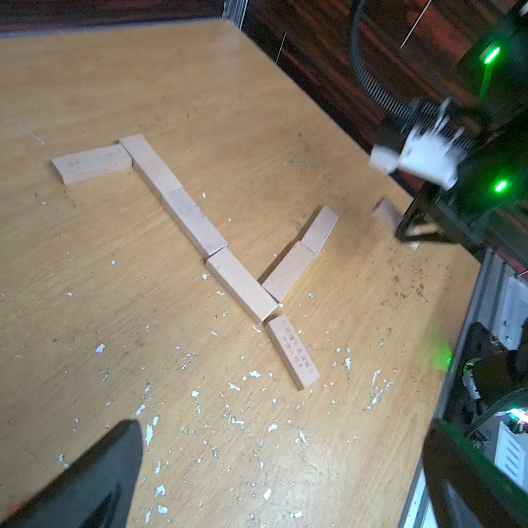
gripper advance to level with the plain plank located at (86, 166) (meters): 0.28
